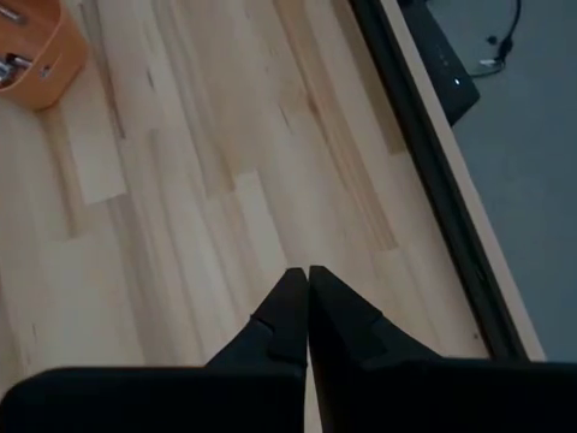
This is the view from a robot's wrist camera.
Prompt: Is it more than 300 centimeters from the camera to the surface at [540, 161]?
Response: no

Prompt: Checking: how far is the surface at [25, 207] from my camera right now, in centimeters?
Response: 34.8 centimeters

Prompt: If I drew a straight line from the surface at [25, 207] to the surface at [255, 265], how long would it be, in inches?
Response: 8.8 inches

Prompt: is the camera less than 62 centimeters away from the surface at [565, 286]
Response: no

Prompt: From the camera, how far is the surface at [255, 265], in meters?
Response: 0.339 meters

